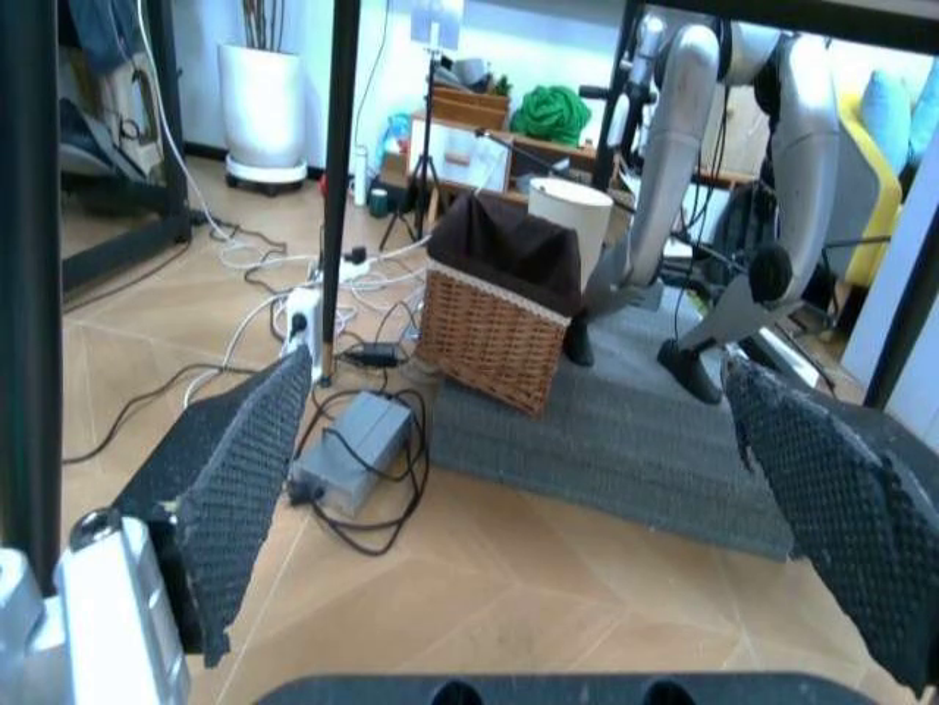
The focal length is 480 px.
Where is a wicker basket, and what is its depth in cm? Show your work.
Position in the image: (496, 341)
Edge pixels: (424, 308), (555, 369)
Size in the image = sqrt((555 - 424)**2 + (369 - 308)**2) = 145 px
Real size ~ 28.8 cm
Distance = focal length * real size / size in the image = 480 * 28.8 / 145 = 95.3 cm
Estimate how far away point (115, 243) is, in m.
1.443
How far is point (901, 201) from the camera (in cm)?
182.0
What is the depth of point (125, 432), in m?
0.965
